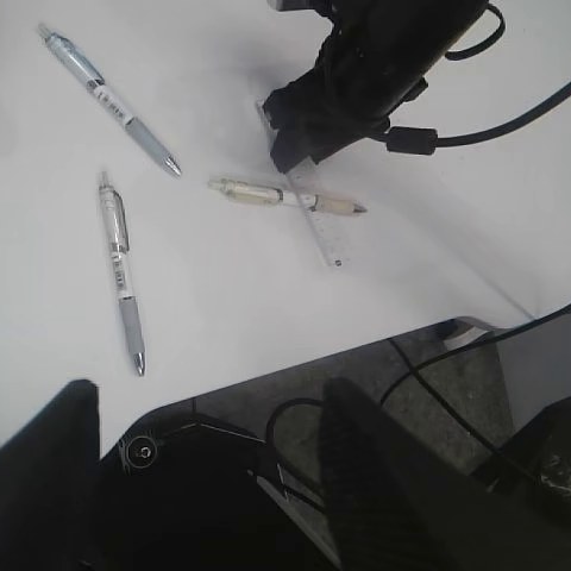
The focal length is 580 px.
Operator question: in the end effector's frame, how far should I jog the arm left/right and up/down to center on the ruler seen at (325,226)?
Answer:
Right: 10.2 cm; down: 7.5 cm.
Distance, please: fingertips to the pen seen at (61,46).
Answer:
Approx. 38.4 cm.
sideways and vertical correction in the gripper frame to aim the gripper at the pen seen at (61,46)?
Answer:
Left: 10.8 cm; up: 6.8 cm.
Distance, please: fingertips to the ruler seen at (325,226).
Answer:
Approx. 39.9 cm.
